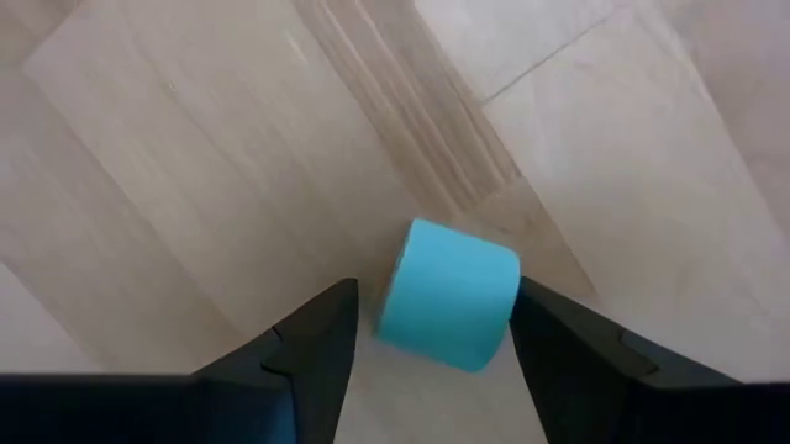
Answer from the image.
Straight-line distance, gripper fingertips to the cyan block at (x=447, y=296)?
0.017 metres

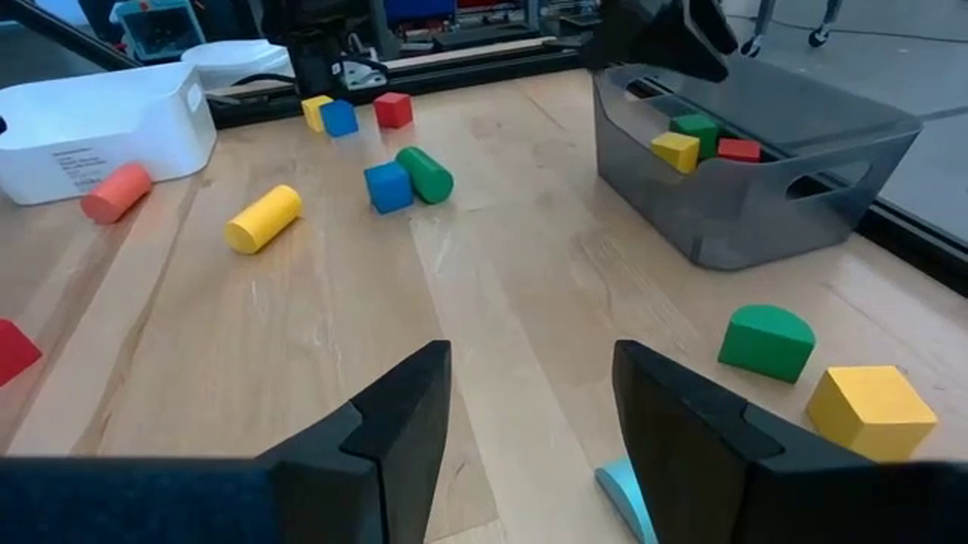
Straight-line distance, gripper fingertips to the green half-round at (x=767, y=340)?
0.188 metres

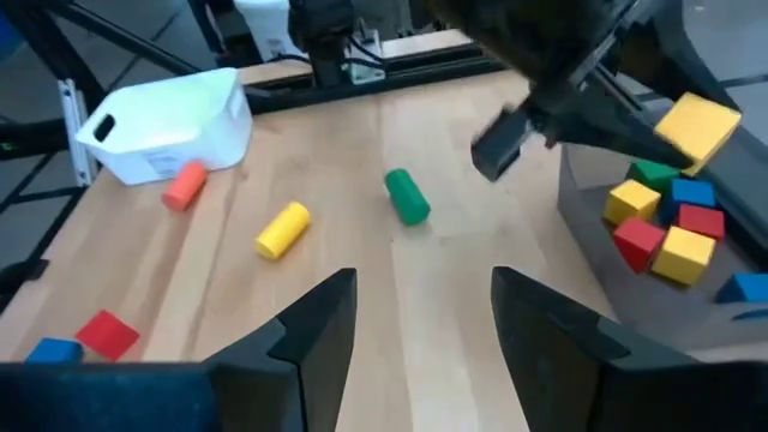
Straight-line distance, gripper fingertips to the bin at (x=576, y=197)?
0.280 metres

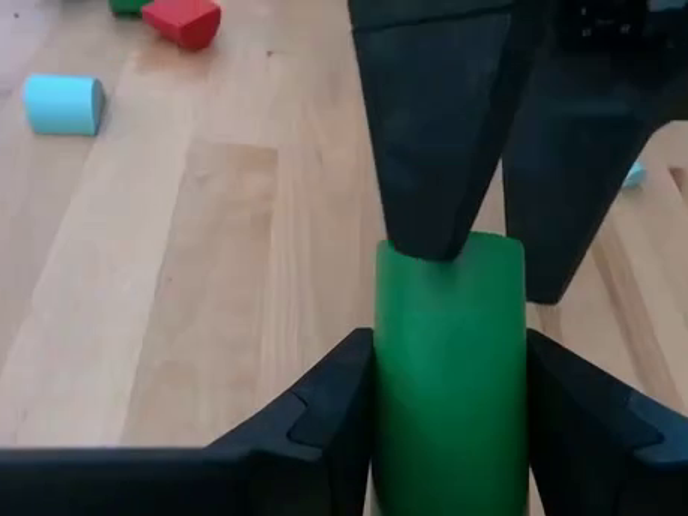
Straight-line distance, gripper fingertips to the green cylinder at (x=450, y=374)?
0.028 metres

